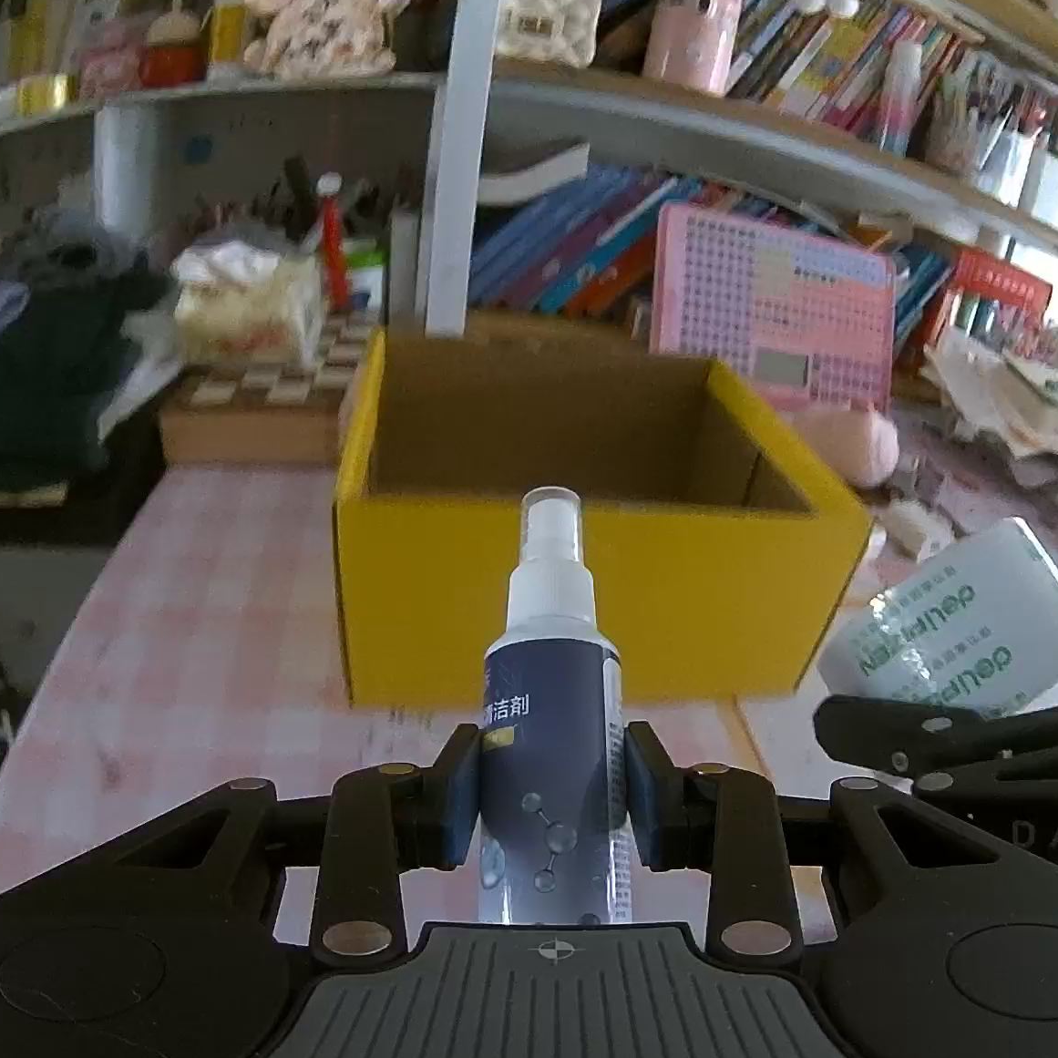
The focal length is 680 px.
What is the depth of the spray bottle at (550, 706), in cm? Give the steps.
Actual size ~ 2.9 cm
Edge pixels: (484, 707), (622, 705)
Apparent size = sqrt((622 - 484)**2 + (707 - 705)**2) = 138 px
Distance from the camera = focal length * actual size / apparent size = 680 * 2.9 / 138 = 14.3 cm
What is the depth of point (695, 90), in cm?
54.1
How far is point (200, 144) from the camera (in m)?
0.708
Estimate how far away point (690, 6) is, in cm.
47.2
